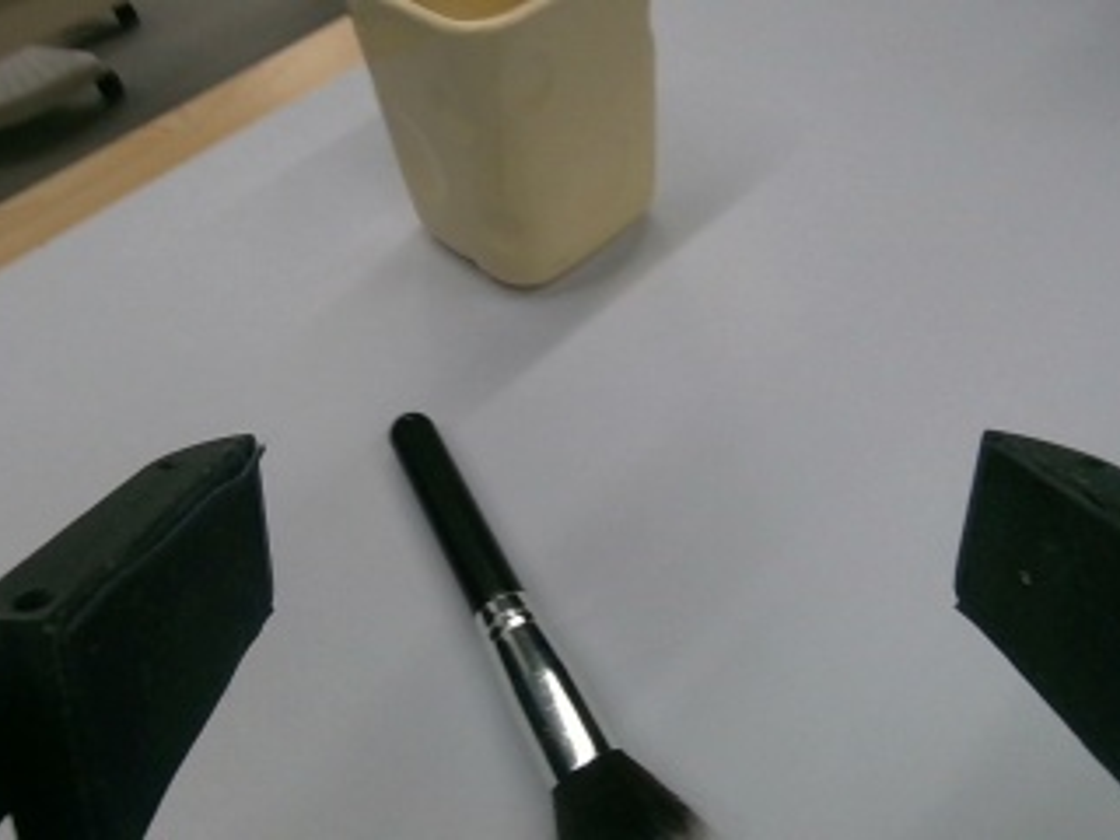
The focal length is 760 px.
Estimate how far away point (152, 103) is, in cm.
167.4
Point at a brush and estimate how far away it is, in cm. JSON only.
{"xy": [488, 568], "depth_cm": 22.1}
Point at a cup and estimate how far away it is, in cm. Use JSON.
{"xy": [516, 134], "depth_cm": 24.3}
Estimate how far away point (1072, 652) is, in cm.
7.8
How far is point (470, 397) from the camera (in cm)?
27.7
